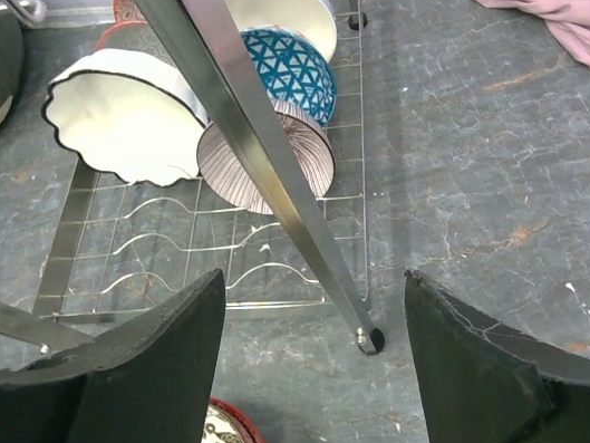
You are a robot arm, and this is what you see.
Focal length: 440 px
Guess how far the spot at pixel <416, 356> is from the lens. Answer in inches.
5.1 inches
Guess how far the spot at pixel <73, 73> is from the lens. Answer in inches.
13.7 inches
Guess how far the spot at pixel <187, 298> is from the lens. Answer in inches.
4.6 inches
